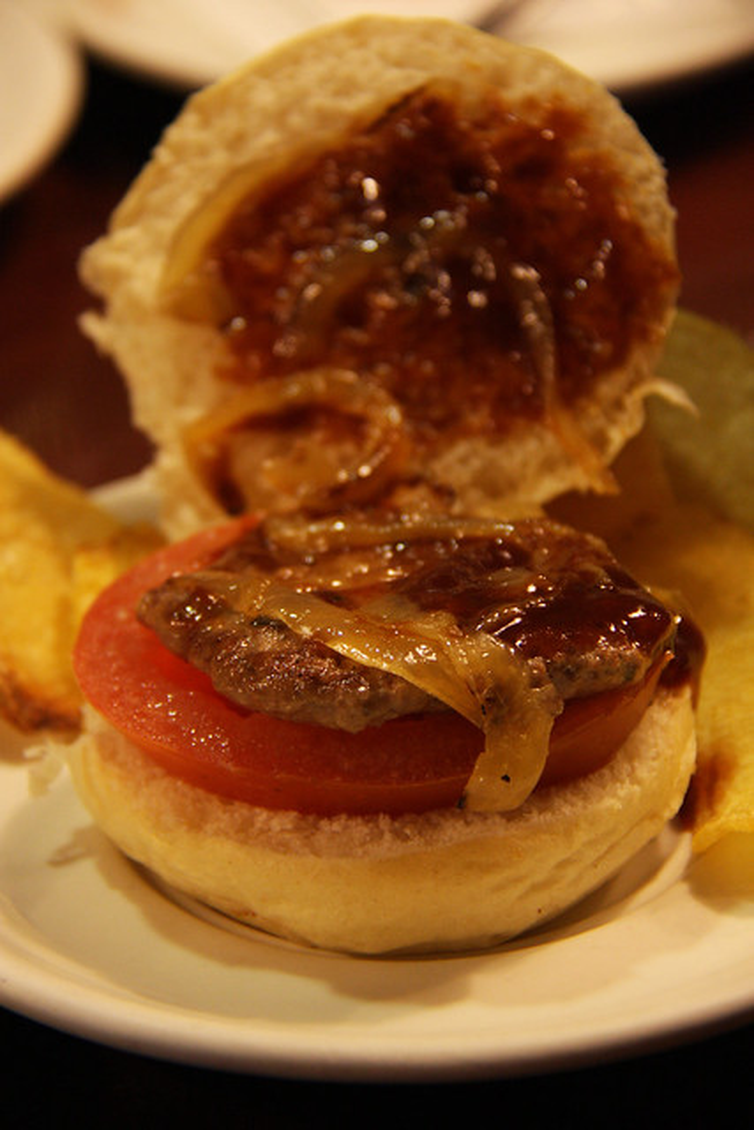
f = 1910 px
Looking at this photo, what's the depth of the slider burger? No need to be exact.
Approximately 322 mm.
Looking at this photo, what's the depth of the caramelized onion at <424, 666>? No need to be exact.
Approximately 247 mm.
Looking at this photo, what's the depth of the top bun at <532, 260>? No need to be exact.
Approximately 331 mm.
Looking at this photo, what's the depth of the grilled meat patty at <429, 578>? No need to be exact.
Approximately 271 mm.
